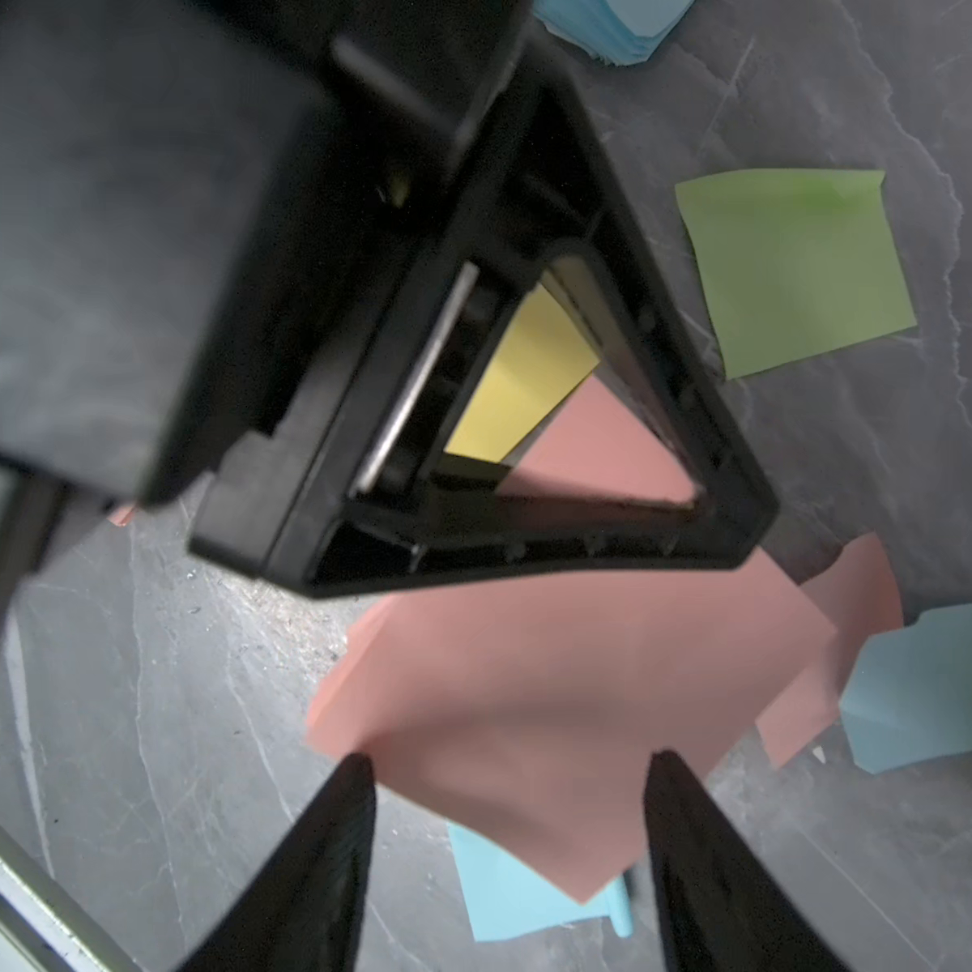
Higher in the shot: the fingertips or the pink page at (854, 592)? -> the pink page at (854, 592)
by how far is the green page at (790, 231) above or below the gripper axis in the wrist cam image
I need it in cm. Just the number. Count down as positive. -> -7.2
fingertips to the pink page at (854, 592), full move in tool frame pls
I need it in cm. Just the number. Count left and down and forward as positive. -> [-13.0, 3.7, 9.9]
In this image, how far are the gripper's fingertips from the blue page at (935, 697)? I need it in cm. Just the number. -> 18.7
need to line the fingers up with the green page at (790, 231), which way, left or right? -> right
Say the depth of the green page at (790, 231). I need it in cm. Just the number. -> 20.9
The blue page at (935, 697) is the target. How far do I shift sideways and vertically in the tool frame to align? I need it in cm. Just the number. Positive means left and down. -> [-15.6, 6.6]
